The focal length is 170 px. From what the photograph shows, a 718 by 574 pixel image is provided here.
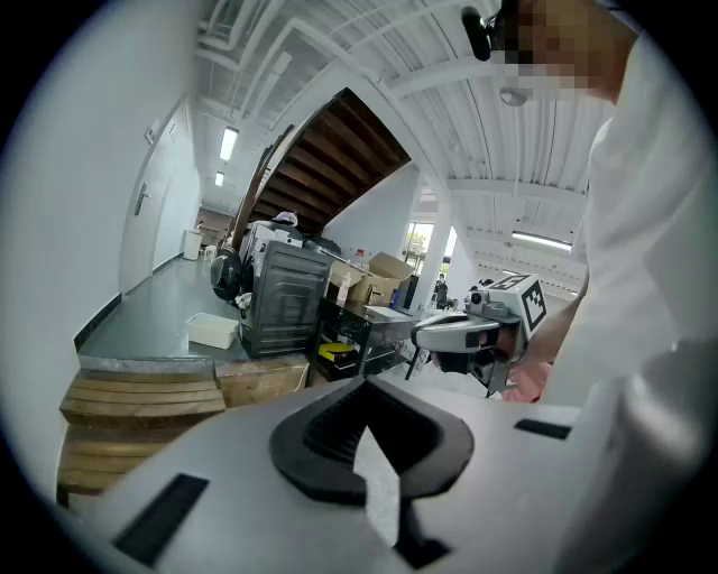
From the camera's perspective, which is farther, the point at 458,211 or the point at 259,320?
the point at 458,211

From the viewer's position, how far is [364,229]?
239.4 cm

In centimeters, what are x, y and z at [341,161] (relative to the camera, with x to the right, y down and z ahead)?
(-23.9, -162.0, 186.6)

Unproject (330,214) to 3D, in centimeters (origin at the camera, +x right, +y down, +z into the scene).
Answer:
(-51.9, -128.4, 278.2)

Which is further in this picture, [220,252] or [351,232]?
[351,232]

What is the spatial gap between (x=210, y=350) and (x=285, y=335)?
570mm

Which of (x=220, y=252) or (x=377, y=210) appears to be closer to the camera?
(x=220, y=252)

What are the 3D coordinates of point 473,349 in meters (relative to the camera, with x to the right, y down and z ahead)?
(0.141, 0.076, 0.181)

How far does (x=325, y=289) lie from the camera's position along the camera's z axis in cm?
136.2

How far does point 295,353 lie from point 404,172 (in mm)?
2569

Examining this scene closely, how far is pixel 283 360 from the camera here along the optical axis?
1166 mm

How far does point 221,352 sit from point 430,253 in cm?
286.0

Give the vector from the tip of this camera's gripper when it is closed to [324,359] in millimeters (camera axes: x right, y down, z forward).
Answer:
(-291, 514, 1167)

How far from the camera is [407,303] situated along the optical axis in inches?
108.45

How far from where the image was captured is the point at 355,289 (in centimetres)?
145.7

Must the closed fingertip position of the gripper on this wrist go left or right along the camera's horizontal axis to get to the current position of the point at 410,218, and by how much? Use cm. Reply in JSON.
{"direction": "right", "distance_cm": 62.6}

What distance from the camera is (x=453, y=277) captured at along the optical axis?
4.174 m

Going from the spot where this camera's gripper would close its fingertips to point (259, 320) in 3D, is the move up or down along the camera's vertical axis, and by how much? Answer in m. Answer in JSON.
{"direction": "down", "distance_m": 0.158}

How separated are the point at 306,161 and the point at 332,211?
104.6 cm

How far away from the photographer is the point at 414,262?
12.340ft

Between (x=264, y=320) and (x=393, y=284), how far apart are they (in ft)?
3.941

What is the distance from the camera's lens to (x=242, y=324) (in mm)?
1177

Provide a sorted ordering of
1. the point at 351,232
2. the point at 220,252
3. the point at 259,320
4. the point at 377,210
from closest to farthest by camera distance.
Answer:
the point at 259,320
the point at 220,252
the point at 377,210
the point at 351,232

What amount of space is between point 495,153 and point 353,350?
8.617ft

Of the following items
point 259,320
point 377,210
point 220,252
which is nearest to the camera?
point 259,320

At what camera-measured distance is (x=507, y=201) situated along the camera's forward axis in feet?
6.139

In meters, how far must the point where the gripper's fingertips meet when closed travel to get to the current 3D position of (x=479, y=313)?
0.188
